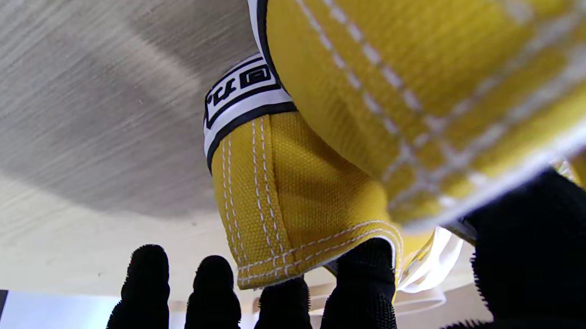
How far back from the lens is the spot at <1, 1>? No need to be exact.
81 mm
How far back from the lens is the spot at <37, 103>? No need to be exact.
114 mm
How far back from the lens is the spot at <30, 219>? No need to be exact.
199 mm
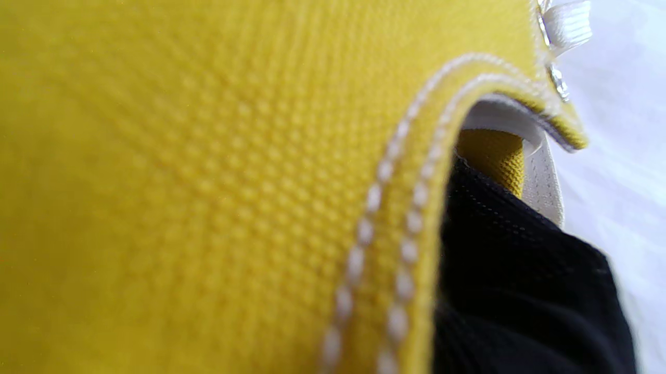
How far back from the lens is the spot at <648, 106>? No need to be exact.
385 mm
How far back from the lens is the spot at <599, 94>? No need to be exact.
393 mm
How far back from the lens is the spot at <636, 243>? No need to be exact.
361 mm
